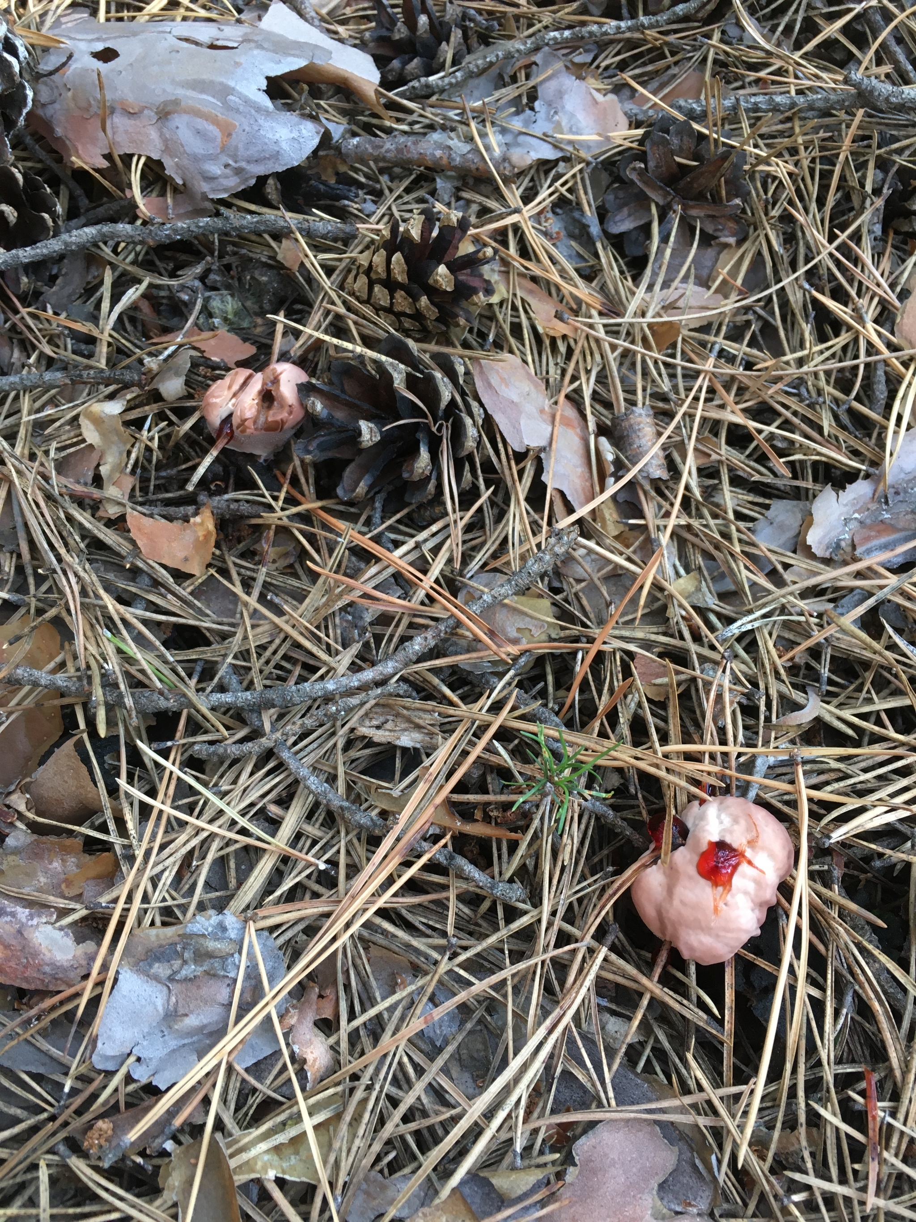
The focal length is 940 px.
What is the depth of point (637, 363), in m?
0.281
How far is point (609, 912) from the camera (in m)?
0.238
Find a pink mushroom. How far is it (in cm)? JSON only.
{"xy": [716, 879], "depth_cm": 21.2}
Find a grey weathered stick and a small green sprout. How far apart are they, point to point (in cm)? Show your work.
Grey weathered stick: at (366, 818), depth ≈ 23.1 cm
Small green sprout: at (561, 775), depth ≈ 22.7 cm
Gap in the image plane ≈ 4.9 cm
Depth gap = 23.1 − 22.7 = 0.4 cm
Total distance = √(gap in the image plane² + depth gap²) = √(4.9² + 0.4²) = 4.9 cm
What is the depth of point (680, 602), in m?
0.256
